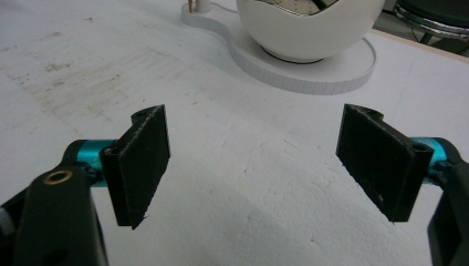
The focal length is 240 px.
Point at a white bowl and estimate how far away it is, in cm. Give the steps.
Position in the image: (302, 39)
Opposite edges: (248, 31), (366, 31)
Apparent span = 366 - 248 = 118 px
Actual span ~ 10.5 cm
Depth = focal length * actual span / apparent span = 240 * 10.5 / 118 = 21.4 cm
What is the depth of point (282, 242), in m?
0.134
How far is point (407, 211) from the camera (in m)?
0.078
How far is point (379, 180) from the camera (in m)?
0.085
